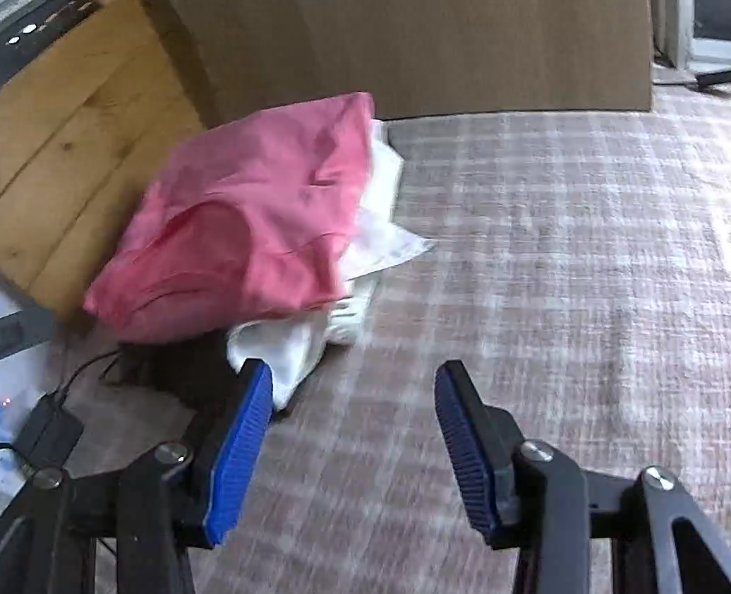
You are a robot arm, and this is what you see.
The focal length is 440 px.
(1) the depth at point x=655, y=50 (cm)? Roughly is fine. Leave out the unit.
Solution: 38
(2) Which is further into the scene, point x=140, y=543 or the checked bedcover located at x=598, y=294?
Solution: checked bedcover located at x=598, y=294
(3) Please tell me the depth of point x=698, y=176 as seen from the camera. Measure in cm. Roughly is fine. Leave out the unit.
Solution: 29
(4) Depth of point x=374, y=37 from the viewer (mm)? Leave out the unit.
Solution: 394
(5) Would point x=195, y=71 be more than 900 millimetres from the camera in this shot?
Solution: Nope.
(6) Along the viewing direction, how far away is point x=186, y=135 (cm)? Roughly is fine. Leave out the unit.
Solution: 53
